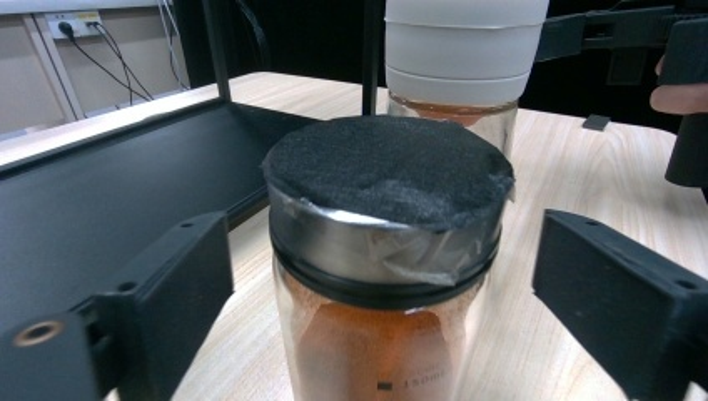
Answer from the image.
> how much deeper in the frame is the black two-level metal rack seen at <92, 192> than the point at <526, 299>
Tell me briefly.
0.091 m.
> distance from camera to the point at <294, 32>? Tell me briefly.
Approximately 1.279 m.
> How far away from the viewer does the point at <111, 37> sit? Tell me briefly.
About 1.391 m from the camera.
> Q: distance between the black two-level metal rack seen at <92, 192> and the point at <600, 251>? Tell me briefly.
Best guess: 0.347 m.
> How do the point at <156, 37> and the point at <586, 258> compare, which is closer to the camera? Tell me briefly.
The point at <586, 258> is closer to the camera.
